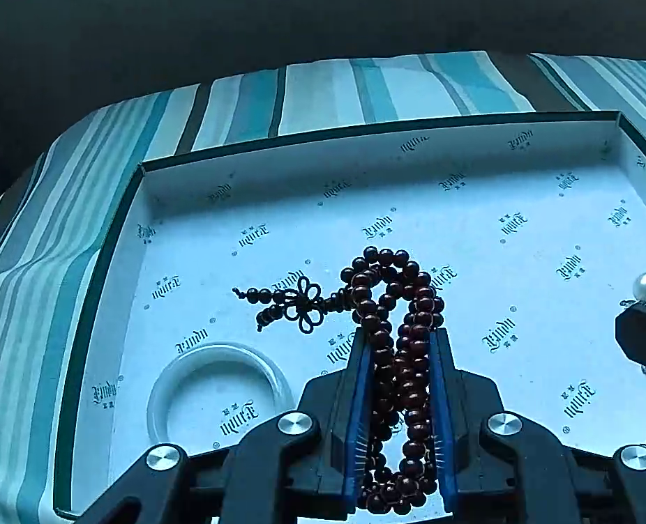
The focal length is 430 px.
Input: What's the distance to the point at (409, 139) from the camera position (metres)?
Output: I'd estimate 0.253m.
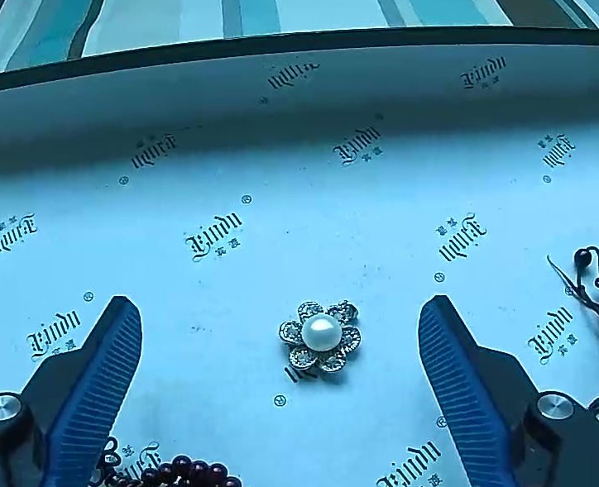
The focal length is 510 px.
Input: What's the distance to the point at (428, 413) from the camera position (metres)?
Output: I'd estimate 0.131m.
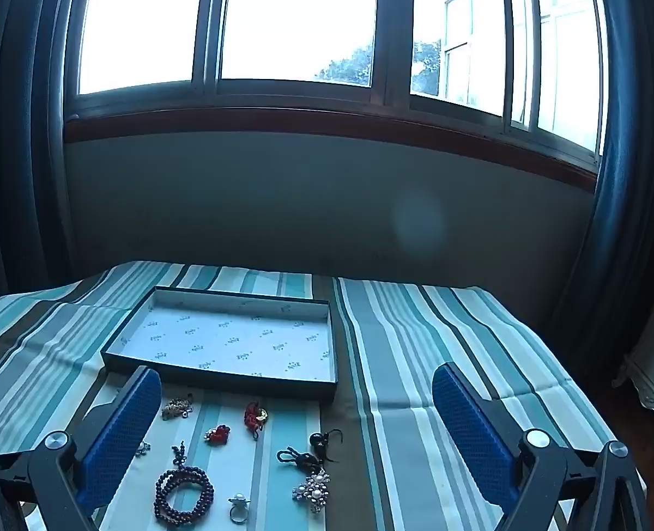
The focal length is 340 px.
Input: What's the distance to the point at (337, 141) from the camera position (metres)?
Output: I'd estimate 0.906m.
